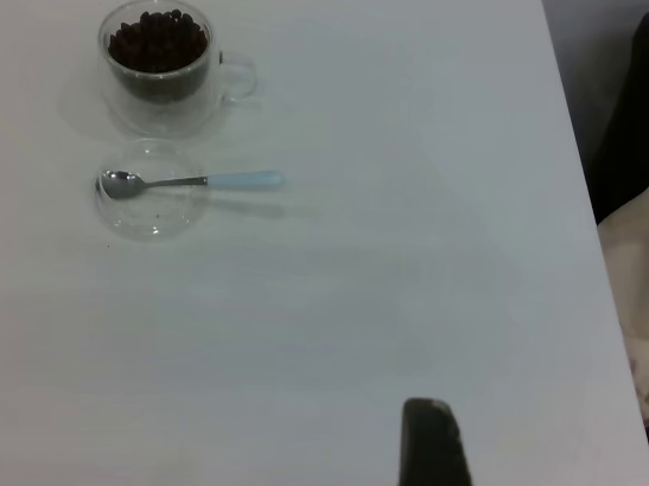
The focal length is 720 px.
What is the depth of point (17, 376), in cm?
46.9
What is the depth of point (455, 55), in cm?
65.5
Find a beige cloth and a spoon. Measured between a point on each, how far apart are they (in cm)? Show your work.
Beige cloth: pixel (643, 236), depth ≈ 73.2 cm
Spoon: pixel (121, 185), depth ≈ 55.0 cm
Gap across the image ≈ 48.2 cm
Depth gap = 73.2 - 55.0 = 18.2 cm
Distance = √(gap across the image² + depth gap²) = √(48.2² + 18.2²) = 51.5 cm
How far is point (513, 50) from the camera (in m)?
0.664
